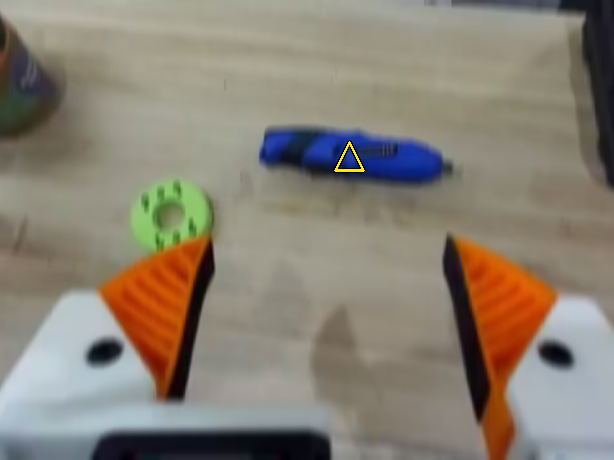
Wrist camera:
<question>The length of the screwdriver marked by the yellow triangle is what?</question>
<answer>about 8.8 in</answer>
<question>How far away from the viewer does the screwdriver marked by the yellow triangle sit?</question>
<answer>about 20.2 in</answer>
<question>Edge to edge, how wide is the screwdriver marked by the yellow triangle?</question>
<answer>about 2.0 in</answer>
